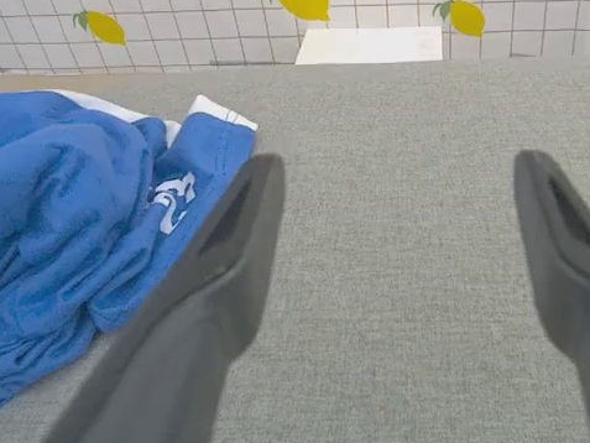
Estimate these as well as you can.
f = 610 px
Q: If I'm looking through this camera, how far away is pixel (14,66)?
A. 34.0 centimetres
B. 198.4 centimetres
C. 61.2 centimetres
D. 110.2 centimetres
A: D
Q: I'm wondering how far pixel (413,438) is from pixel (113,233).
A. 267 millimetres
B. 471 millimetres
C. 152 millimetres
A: C
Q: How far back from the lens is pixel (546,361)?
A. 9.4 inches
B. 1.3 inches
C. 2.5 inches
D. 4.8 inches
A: A
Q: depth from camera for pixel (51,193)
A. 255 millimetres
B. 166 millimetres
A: A
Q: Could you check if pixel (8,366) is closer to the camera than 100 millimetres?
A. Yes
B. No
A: B
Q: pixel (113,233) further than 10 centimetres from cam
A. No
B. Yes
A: B
